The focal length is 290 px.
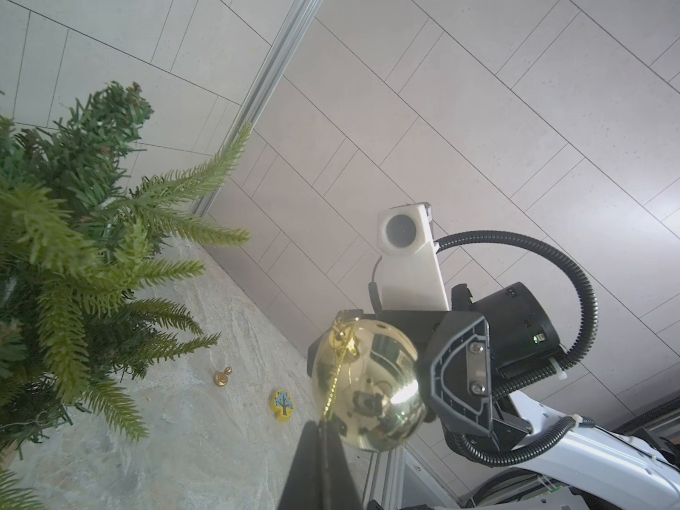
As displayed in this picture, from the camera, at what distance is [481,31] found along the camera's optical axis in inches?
21.71

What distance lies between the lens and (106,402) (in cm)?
19.1

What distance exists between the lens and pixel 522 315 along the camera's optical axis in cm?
25.4

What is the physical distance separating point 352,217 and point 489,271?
1.029ft

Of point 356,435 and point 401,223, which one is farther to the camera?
point 401,223

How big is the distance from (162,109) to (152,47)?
0.326 ft

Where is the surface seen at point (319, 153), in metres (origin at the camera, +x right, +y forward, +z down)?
(-0.051, 0.663, -0.216)

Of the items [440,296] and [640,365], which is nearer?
[440,296]

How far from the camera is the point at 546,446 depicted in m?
0.280

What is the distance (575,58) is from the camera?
529 mm

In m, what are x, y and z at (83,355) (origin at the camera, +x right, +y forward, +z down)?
(-0.128, 0.131, 0.047)

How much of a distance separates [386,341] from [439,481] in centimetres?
82.4

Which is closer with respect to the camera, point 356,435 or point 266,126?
point 356,435

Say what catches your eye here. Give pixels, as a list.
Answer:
- hanging cord (332, 384)

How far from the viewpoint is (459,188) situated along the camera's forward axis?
0.610 metres

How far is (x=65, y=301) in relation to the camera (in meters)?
0.140

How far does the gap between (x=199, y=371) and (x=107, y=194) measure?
1.388 feet

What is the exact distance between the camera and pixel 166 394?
0.423 meters
